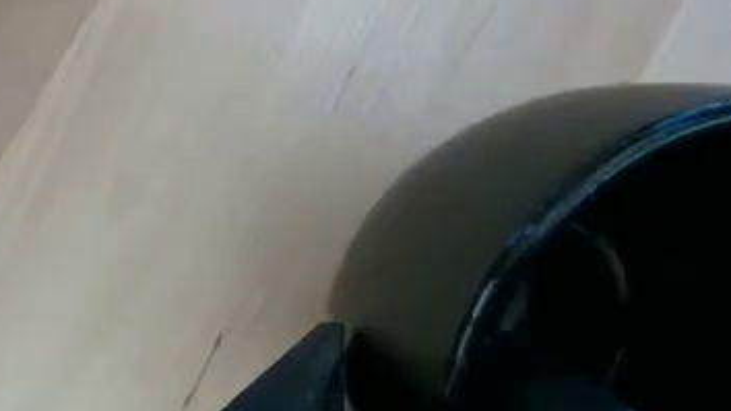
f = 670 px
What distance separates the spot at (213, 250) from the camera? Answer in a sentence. The distance between the camera and the spot at (213, 250) comes out to 18 centimetres.
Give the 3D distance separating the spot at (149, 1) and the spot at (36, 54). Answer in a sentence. The straight-line distance between the spot at (149, 1) and the spot at (36, 54) is 3 centimetres.
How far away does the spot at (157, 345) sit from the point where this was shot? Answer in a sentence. Measured from the camera, the spot at (157, 345) is 18 centimetres away.
